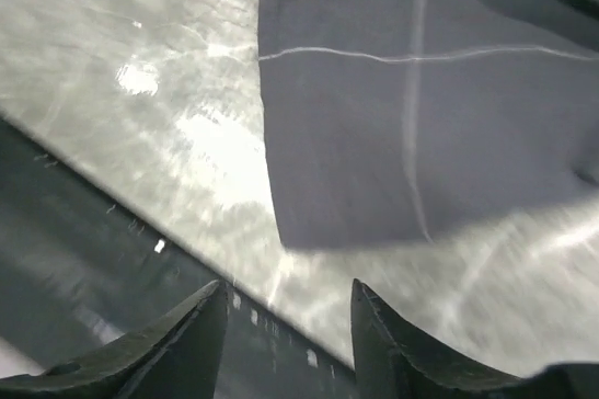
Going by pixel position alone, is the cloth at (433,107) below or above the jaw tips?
Above
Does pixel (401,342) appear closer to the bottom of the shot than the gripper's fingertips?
Yes
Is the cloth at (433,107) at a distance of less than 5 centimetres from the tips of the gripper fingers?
No
